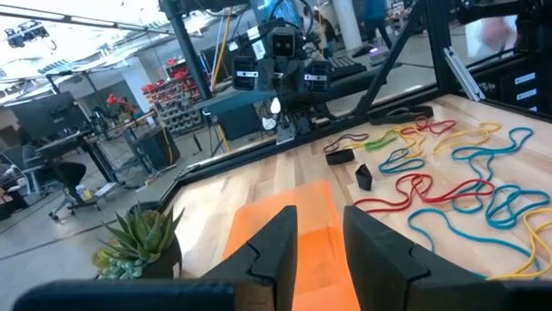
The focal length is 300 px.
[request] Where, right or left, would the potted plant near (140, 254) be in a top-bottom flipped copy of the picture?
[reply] left
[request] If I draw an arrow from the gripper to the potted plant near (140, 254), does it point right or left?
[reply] left
